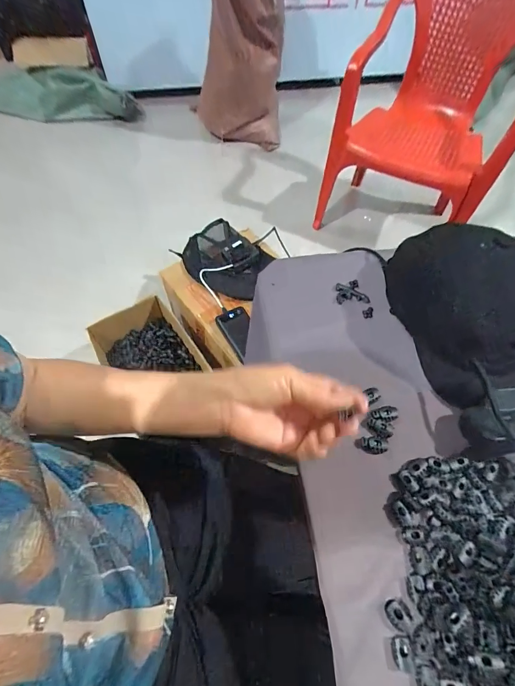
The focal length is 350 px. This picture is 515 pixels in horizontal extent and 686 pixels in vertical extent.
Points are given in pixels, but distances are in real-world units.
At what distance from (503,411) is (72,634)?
437 mm

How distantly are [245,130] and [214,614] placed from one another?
6.570ft

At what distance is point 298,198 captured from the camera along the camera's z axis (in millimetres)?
1389

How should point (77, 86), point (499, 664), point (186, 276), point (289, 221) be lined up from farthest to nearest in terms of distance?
point (77, 86), point (289, 221), point (186, 276), point (499, 664)

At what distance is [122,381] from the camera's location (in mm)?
317

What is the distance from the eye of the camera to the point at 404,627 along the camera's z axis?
29.2 centimetres

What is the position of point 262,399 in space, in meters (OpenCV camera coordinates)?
(0.004, 0.045, 0.280)

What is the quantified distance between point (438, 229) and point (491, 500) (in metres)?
0.309

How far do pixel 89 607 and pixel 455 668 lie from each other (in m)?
0.291

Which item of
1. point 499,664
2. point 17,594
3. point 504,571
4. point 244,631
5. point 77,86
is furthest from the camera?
point 77,86

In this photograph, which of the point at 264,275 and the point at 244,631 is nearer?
the point at 244,631

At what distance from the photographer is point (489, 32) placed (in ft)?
3.377

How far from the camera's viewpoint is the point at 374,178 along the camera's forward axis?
143.6 centimetres

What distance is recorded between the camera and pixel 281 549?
0.433 metres

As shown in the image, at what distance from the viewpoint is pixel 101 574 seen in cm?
28.3

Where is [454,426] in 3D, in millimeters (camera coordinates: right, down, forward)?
(247, 104, 440)

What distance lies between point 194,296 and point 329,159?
2.172 ft

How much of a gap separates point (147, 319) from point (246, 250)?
0.342m

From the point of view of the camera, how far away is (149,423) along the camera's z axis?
301 mm

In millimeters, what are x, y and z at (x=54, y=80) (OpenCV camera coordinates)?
(-1076, -1390, 1858)

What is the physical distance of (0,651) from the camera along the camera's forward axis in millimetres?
186

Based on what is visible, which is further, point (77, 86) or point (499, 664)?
point (77, 86)
